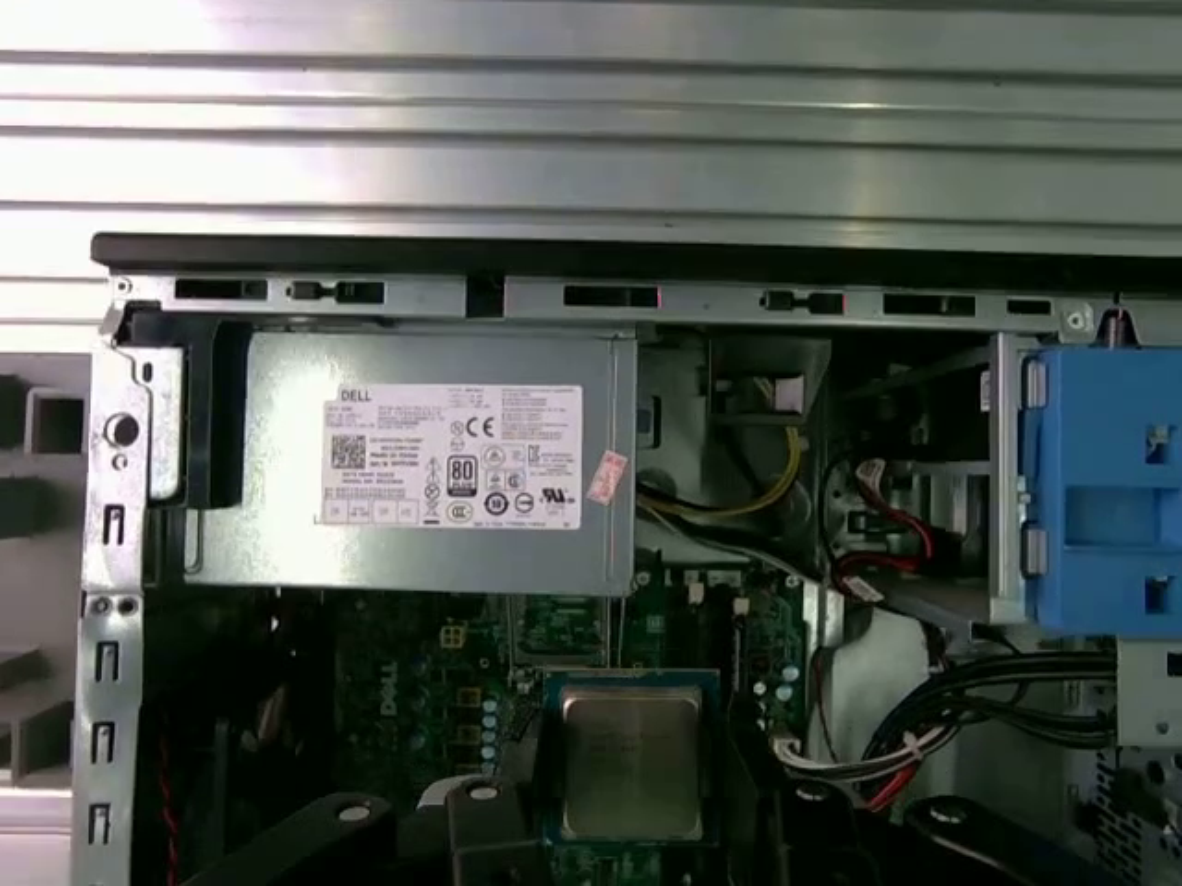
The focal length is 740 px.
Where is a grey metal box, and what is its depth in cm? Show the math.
Pixel: (277, 539)
Edge pixels: (408, 587), (414, 327)
Size in pixels = √((414 − 408)² + (587 − 327)²) = 260 px
Actual size ≈ 7.7 cm
Distance = focal length × actual size / size in pixels = 740 × 7.7 / 260 = 21.9 cm
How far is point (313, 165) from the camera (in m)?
0.38
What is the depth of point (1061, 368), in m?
0.21
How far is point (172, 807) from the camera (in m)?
0.21
